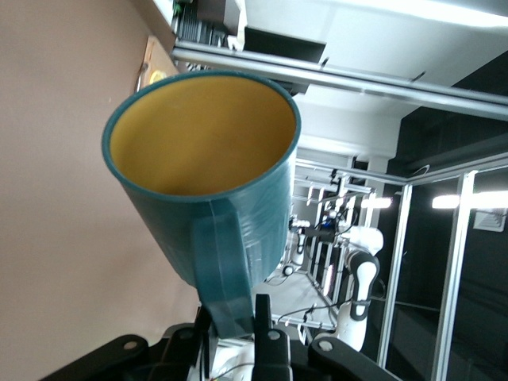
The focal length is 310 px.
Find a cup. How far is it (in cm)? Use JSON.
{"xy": [200, 146], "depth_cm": 17.1}
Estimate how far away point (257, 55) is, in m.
0.777
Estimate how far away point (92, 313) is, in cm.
60.9
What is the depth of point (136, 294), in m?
0.836
